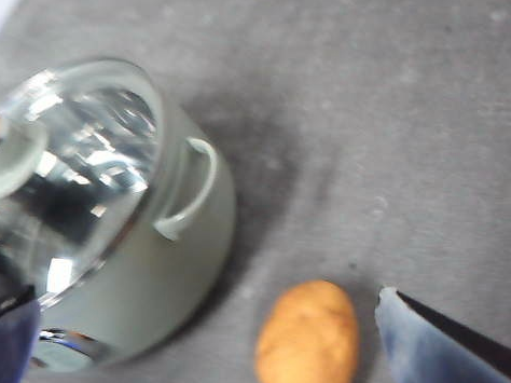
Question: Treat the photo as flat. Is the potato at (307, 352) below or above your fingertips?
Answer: The potato at (307, 352) appears below the fingertips in the photo.

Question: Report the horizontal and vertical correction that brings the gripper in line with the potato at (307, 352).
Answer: 62 millimeters to the right and 126 millimeters down.

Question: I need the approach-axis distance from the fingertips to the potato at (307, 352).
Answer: 137 millimeters from the fingertips.

